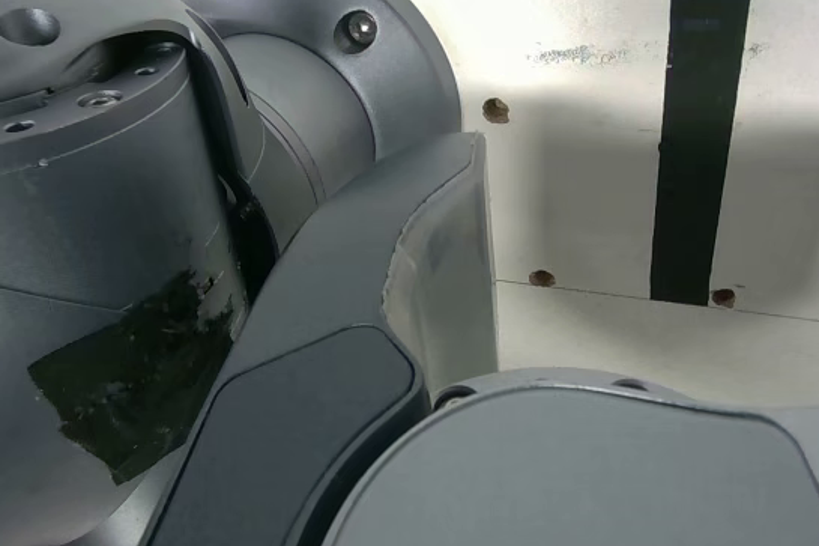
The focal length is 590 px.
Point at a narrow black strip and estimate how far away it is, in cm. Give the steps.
Location: (704, 59)
Edge pixels: (667, 61), (739, 69)
Size in the image = sqrt((739 - 667)^2 + (69 - 61)^2) = 72 px
Real size: about 2.0 cm
Depth = focal length * real size / size in the image = 590 * 2.0 / 72 = 16.4 cm
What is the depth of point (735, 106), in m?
0.169
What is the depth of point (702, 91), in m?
0.170
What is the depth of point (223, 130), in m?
0.116
